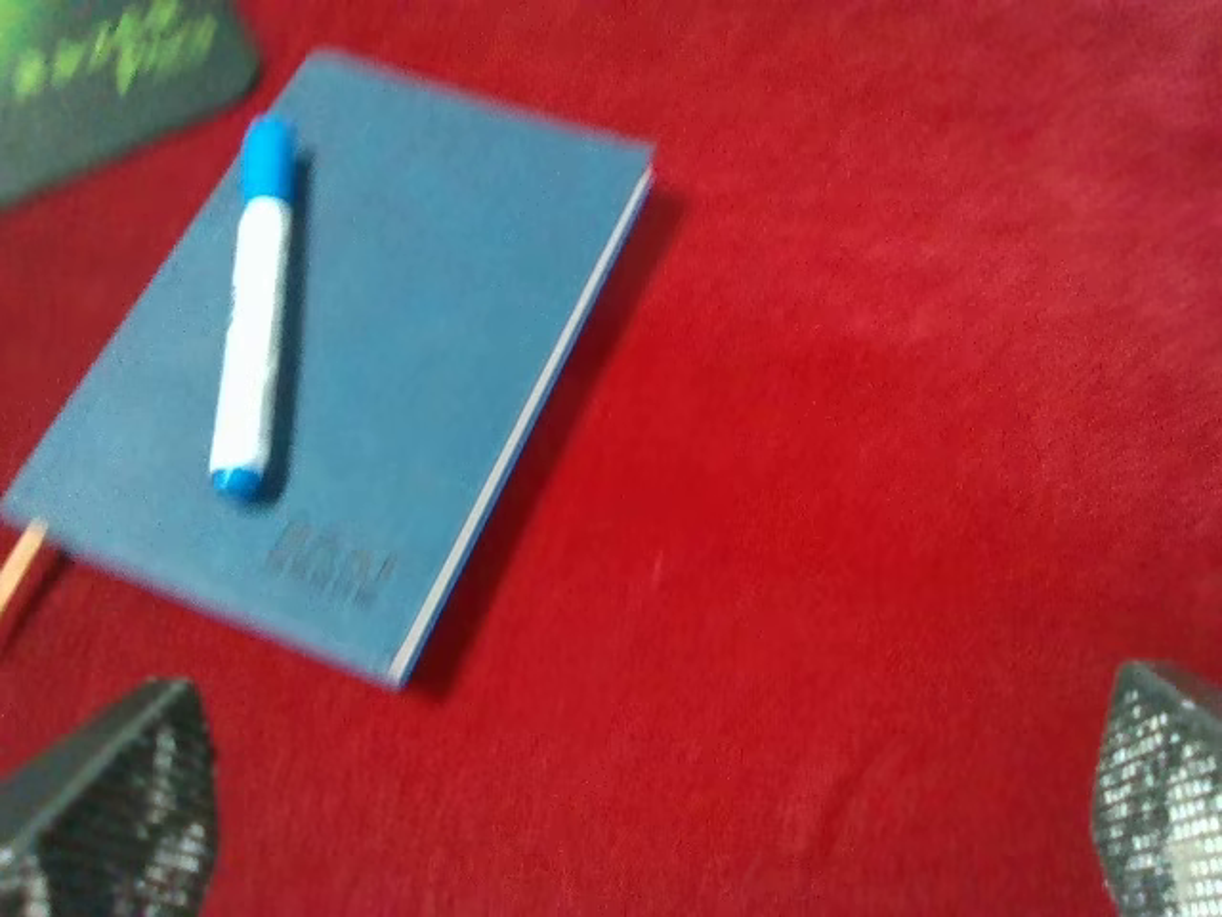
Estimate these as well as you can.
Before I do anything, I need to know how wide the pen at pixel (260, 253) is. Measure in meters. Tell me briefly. The pen at pixel (260, 253) is approximately 0.017 m in width.
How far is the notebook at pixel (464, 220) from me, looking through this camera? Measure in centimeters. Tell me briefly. The notebook at pixel (464, 220) sits 43.5 cm from the camera.
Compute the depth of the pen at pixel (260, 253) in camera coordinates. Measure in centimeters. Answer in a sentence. The pen at pixel (260, 253) lies at roughly 41.9 cm from the camera.
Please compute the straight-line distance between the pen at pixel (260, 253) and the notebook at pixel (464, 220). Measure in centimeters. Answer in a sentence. A string stretched from the pen at pixel (260, 253) to the notebook at pixel (464, 220) would measure 7.4 cm.
